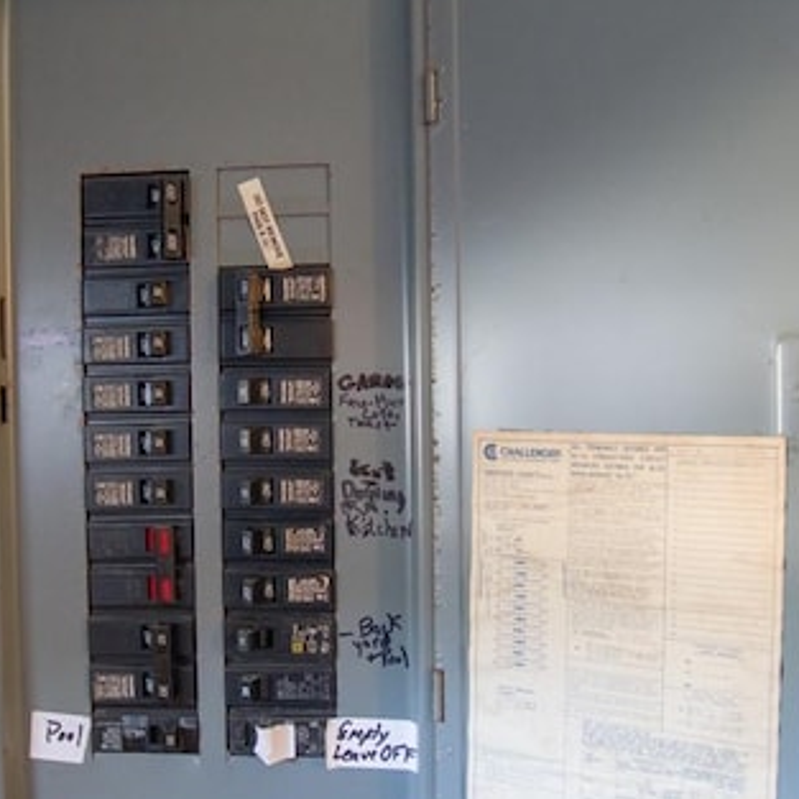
The span of the breaker switch row at pixel <139, 463> along its longest direction is 305mm.
A gripper closing on the breaker switch row at pixel <139, 463> needs an opening of about 57mm.
The panel schedule label at pixel <629, 662> lies at roughly 424mm from the camera.
The actual distance between the panel schedule label at pixel <629, 662> and the breaker switch row at pixel <139, 463> is close to 260mm.
The breaker switch row at pixel <139, 463> is at a depth of 491mm.
